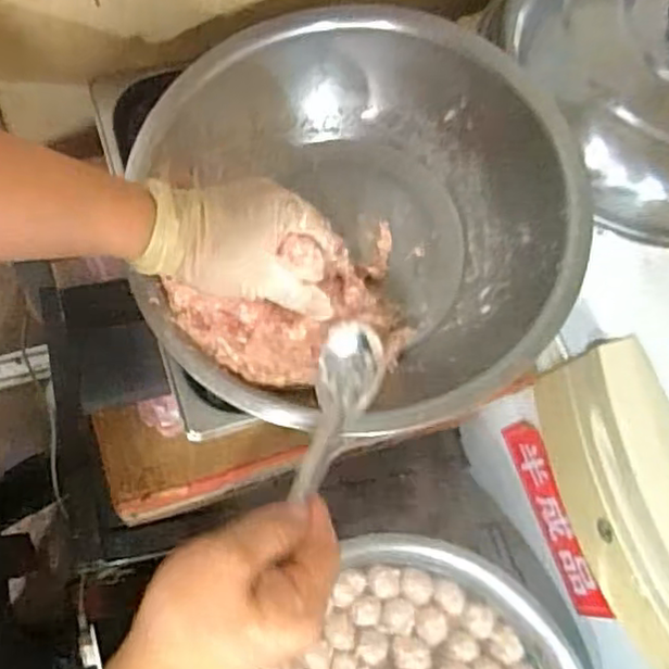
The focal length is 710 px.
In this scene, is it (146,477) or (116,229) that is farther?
(146,477)

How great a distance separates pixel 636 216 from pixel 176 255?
0.36 meters

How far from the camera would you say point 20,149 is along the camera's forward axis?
1.223 feet

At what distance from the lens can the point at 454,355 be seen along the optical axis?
1.843 feet

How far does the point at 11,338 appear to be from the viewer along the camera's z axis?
136.7cm

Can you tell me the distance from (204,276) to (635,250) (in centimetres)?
34.3

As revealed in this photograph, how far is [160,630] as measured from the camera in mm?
318

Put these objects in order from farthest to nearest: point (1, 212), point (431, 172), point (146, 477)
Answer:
point (431, 172), point (146, 477), point (1, 212)

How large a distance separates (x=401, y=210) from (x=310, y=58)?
0.15m

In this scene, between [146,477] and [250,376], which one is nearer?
[250,376]

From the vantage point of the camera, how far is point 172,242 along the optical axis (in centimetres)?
42.6

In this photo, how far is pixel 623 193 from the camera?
0.59 metres

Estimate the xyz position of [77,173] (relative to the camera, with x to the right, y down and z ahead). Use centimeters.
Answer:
(-15.1, -9.4, 38.9)

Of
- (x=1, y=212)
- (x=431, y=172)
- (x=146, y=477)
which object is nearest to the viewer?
(x=1, y=212)

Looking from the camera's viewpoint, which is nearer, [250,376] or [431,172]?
[250,376]

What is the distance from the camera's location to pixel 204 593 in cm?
32.5

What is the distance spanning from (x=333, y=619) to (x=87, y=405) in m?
0.30

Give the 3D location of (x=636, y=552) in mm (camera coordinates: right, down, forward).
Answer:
(214, 161, 581)

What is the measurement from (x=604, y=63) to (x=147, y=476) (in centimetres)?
48.9

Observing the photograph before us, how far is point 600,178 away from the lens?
595 millimetres

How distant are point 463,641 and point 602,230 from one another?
379 millimetres

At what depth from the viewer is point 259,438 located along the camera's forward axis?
602mm

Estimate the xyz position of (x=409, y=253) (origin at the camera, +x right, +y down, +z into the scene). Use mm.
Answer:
(54, -68, 611)
